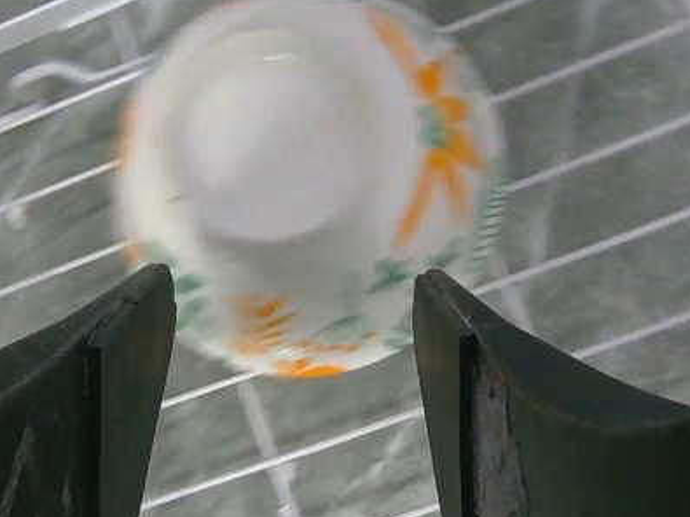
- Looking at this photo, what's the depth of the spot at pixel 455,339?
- 106 mm
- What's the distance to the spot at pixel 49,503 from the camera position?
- 84 mm
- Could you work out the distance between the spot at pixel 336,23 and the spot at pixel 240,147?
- 39 mm
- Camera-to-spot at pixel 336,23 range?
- 165 mm
